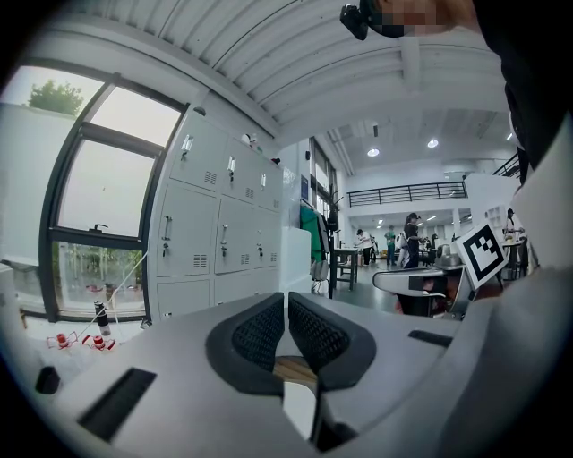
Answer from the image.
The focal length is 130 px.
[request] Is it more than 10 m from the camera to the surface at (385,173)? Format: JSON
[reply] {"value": false}
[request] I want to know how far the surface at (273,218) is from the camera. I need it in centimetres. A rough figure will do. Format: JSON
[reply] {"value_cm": 112}
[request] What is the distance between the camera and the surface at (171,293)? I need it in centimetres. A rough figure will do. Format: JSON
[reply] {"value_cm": 49}
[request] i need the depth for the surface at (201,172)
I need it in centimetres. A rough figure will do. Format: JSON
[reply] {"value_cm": 64}
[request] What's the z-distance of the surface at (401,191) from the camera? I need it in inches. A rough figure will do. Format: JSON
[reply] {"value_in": 184}
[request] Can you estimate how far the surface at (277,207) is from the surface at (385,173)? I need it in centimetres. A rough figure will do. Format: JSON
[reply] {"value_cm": 622}
